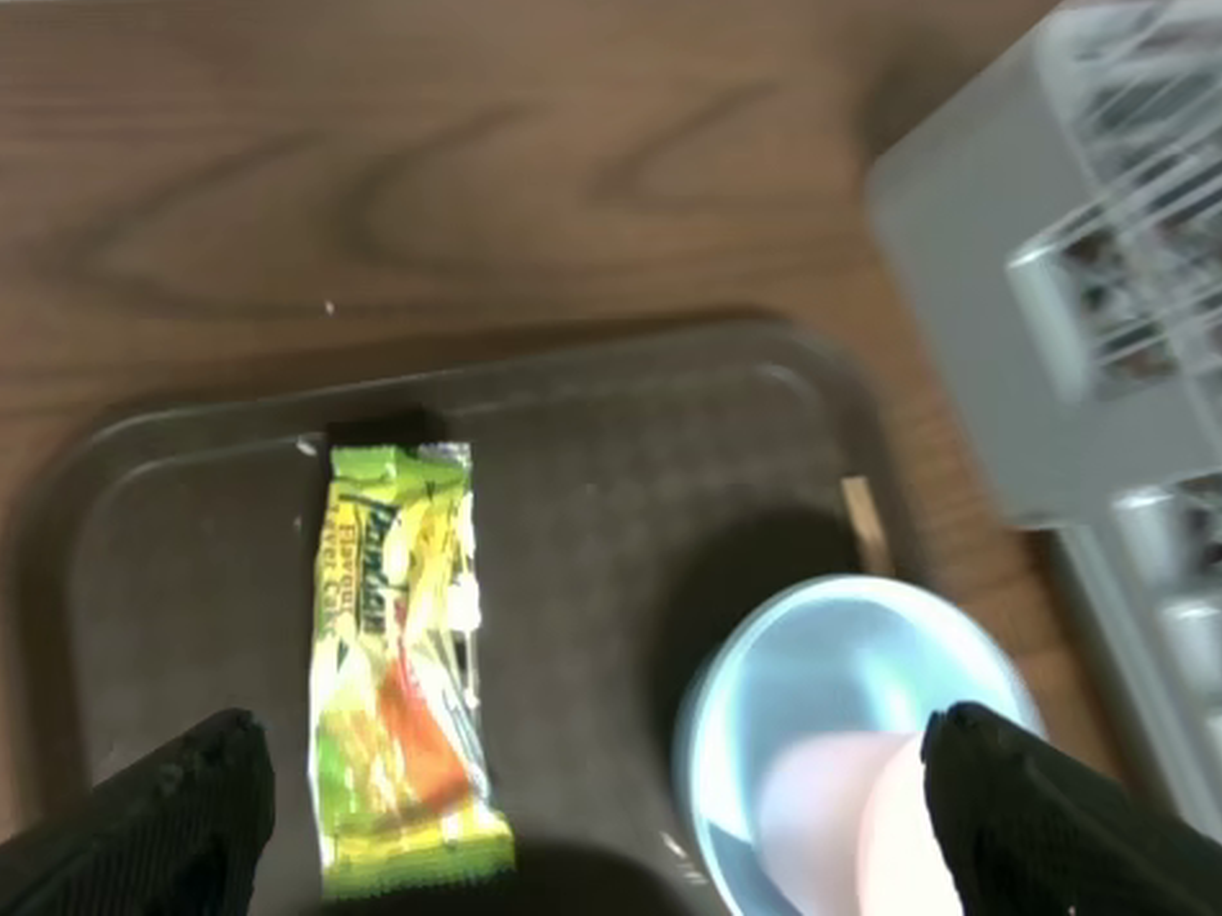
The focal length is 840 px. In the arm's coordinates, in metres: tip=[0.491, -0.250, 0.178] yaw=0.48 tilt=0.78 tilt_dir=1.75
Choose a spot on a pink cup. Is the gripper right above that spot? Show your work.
Pink cup: pixel (847, 834)
Spot straight below the gripper: (430, 718)
Offset right in the picture ~ 0.100 m
Offset up in the picture ~ -0.027 m
Picture right, in the arm's axes = (cos(yaw), sin(yaw)) = (cos(0.48), sin(0.48)) = (0.887, 0.462)
Picture up, in the arm's axes = (-sin(yaw), cos(yaw)) = (-0.462, 0.887)
Move = offset right * picture right + offset up * picture up = 0.100 * (0.887, 0.462) + (-0.027) * (-0.462, 0.887) = (0.101, 0.022) m
Goal = tip + move = (0.491, -0.250) + (0.101, 0.022) = (0.592, -0.228) m
Length of the move = sqrt(0.101**2 + 0.022**2) = 0.103 m
Lined up (within 0.02 m)? 0.103 >= 0.02, so no
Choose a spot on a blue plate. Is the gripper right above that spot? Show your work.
Blue plate: pixel (857, 654)
Spot straight below the gripper: (430, 718)
Offset right in the picture ~ 0.148 m
Offset up in the picture ~ 0.021 m
Picture right, in the arm's axes = (cos(yaw), sin(yaw)) = (cos(0.48), sin(0.48)) = (0.887, 0.462)
Picture up, in the arm's axes = (-sin(yaw), cos(yaw)) = (-0.462, 0.887)
Move = offset right * picture right + offset up * picture up = 0.148 * (0.887, 0.462) + 0.021 * (-0.462, 0.887) = (0.122, 0.087) m
Goal = tip + move = (0.491, -0.250) + (0.122, 0.087) = (0.613, -0.163) m
Length of the move = sqrt(0.122**2 + 0.087**2) = 0.150 m
Lined up (within 0.02 m)? 0.150 >= 0.02, so no
